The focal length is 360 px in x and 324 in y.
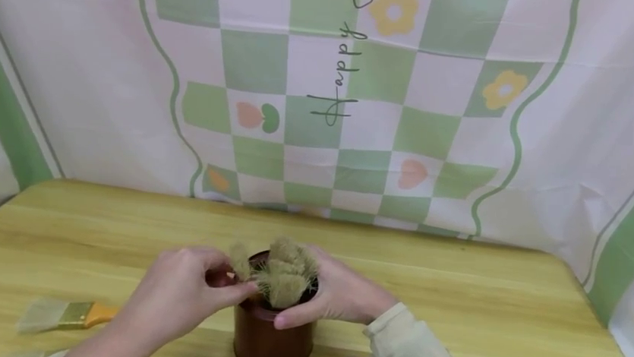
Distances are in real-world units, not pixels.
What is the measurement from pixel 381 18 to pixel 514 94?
210 mm

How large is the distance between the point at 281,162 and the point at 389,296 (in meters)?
0.312

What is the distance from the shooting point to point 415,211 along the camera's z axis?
2.087 ft

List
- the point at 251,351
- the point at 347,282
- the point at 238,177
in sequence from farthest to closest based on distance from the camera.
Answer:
the point at 238,177, the point at 251,351, the point at 347,282

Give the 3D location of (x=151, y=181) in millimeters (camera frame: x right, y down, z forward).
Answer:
(-312, 5, 703)

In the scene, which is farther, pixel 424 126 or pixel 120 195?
pixel 120 195

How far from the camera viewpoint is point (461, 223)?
0.638 m

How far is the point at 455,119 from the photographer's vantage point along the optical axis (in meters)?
0.504

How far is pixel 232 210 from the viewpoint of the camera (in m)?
0.698

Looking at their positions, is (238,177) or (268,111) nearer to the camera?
(268,111)

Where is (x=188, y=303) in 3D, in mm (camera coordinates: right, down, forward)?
(-101, 110, 294)

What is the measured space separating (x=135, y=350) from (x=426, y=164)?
0.458 meters

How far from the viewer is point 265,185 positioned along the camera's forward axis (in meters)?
0.645

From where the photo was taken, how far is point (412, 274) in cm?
60.5

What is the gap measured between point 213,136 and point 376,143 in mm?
262

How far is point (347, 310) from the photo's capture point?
0.353m

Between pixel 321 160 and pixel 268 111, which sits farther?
pixel 321 160

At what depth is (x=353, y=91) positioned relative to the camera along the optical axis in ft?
1.669

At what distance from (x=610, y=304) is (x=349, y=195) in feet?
1.456

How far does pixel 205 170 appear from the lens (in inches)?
26.25

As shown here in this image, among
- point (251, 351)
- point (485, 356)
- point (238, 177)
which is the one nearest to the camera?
point (251, 351)

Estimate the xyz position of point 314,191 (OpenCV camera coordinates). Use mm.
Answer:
(-3, 25, 632)

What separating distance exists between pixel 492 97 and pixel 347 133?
0.208 metres
